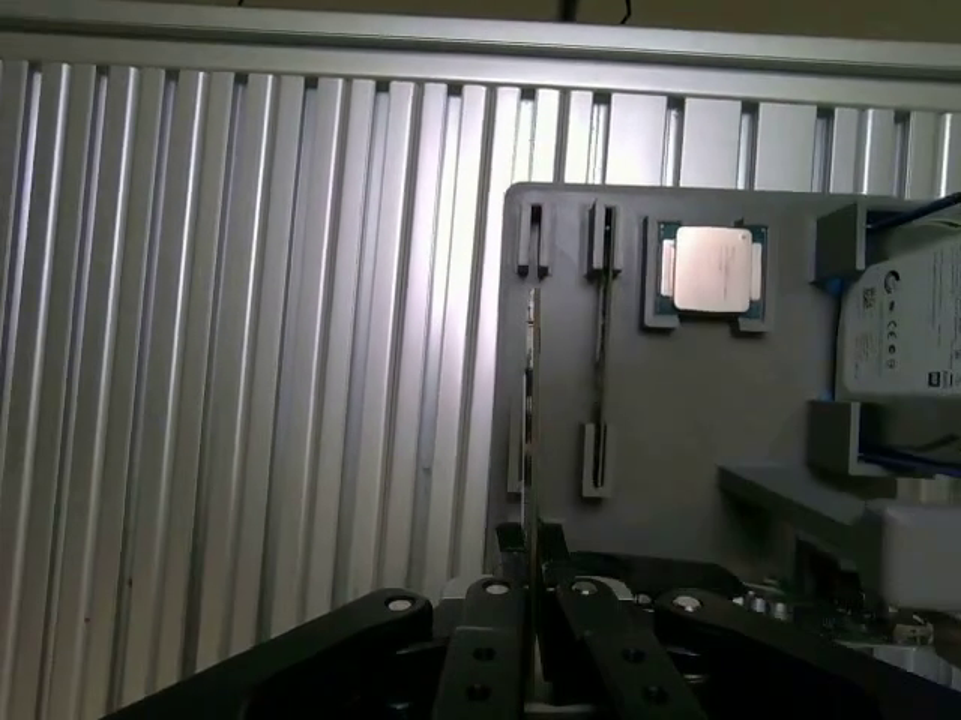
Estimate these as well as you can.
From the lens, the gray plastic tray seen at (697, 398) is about 302 mm away.
